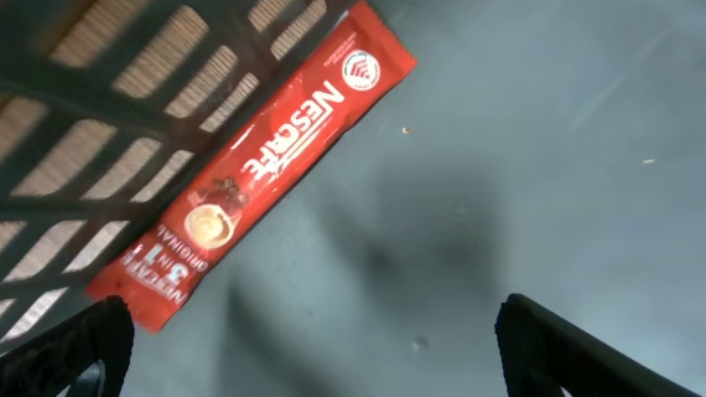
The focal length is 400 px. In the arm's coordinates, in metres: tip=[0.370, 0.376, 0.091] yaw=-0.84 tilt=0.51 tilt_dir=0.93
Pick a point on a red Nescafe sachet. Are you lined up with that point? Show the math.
Red Nescafe sachet: pixel (260, 168)
Spot straight below the gripper: (331, 263)
Gap right in the picture ≈ -0.027 m
Gap up in the picture ≈ 0.039 m
Picture right, in the arm's axes = (cos(yaw), sin(yaw)) = (cos(-0.84), sin(-0.84)) = (0.667, -0.745)
Picture up, in the arm's axes = (-sin(yaw), cos(yaw)) = (0.745, 0.667)
Move = gap right × picture right + gap up × picture up = -0.027 × (0.667, -0.745) + 0.039 × (0.745, 0.667) = (0.011, 0.046) m
Target = tip + move = (0.370, 0.376) + (0.011, 0.046) = (0.381, 0.422) m
Length of the move = √(0.011² + 0.046²) = 0.047 m
Lined up (within 0.02 m)? 0.047 ≥ 0.02, so no
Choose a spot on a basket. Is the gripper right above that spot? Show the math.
Basket: pixel (149, 102)
Spot straight below the gripper: (331, 263)
Gap right in the picture ≈ -0.046 m
Gap up in the picture ≈ 0.053 m
Picture right, in the arm's axes = (cos(yaw), sin(yaw)) = (cos(-0.84), sin(-0.84)) = (0.667, -0.745)
Picture up, in the arm's axes = (-sin(yaw), cos(yaw)) = (0.745, 0.667)
Move = gap right × picture right + gap up × picture up = -0.046 × (0.667, -0.745) + 0.053 × (0.745, 0.667) = (0.009, 0.070) m
Target = tip + move = (0.370, 0.376) + (0.009, 0.070) = (0.379, 0.446) m
Length of the move = √(0.009² + 0.070²) = 0.071 m
Lined up (within 0.02 m)? 0.071 ≥ 0.02, so no
